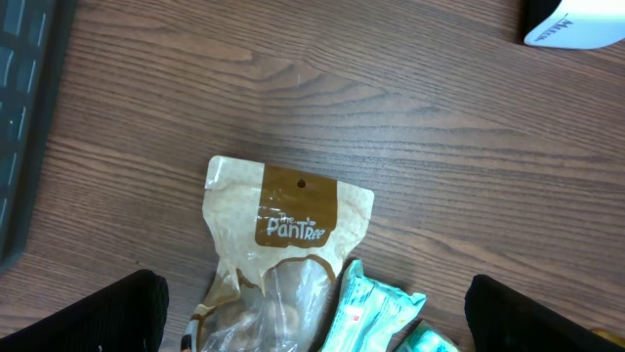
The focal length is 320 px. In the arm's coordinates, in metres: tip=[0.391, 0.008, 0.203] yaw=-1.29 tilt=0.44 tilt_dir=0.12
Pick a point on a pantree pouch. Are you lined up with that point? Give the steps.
Pantree pouch: pixel (288, 235)
Going straight down, the gripper lands at: (297, 215)
Offset right in the picture ≈ -0.007 m
Offset up in the picture ≈ -0.015 m
Picture right, in the arm's axes = (cos(yaw), sin(yaw)) = (cos(-1.29), sin(-1.29)) = (0.277, -0.961)
Picture up, in the arm's axes = (-sin(yaw), cos(yaw)) = (0.961, 0.277)
Move = offset right * picture right + offset up * picture up = -0.007 * (0.277, -0.961) + (-0.015) * (0.961, 0.277) = (-0.016, 0.003) m
Goal = tip + move = (0.391, 0.008) + (-0.016, 0.003) = (0.375, 0.011) m
Length of the move = sqrt((-0.016)^2 + 0.003^2) = 0.016 m
Lined up (within 0.02 m)? 0.016 < 0.02, so yes
